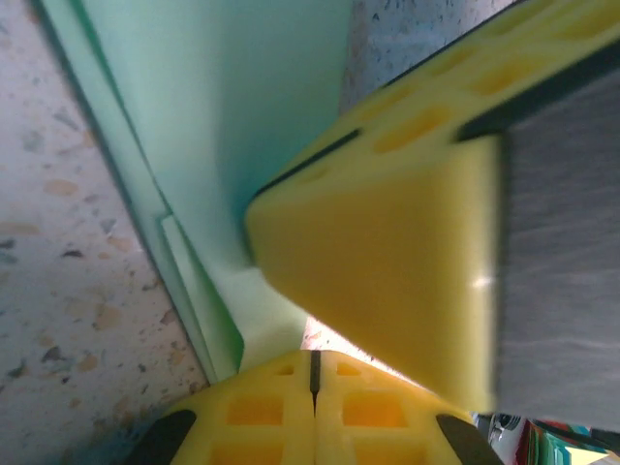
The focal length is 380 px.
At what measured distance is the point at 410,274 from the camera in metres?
0.041

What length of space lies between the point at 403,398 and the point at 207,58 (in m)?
0.066

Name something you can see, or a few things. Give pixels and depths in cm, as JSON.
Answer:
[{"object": "folded mint paper", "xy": [262, 116], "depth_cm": 6.7}]

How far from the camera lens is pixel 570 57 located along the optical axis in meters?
0.035

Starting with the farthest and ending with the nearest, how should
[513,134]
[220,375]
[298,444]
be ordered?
[220,375]
[298,444]
[513,134]

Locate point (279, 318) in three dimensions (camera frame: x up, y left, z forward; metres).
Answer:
(-0.019, 0.007, 0.084)

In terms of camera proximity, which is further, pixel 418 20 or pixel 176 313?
pixel 418 20

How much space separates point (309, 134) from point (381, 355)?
0.150 ft

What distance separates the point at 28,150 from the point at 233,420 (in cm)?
5.5

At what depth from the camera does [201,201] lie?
62 millimetres

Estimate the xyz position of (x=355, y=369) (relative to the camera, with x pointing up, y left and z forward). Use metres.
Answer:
(-0.029, -0.009, 0.079)

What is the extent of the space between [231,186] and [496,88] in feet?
0.141

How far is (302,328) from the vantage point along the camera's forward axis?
9.2 centimetres

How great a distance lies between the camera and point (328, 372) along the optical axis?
0.077 meters

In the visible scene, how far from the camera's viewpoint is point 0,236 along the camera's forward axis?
43 millimetres

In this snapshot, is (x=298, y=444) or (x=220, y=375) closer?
(x=298, y=444)

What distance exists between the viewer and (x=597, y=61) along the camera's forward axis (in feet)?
0.103

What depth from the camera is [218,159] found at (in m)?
0.062
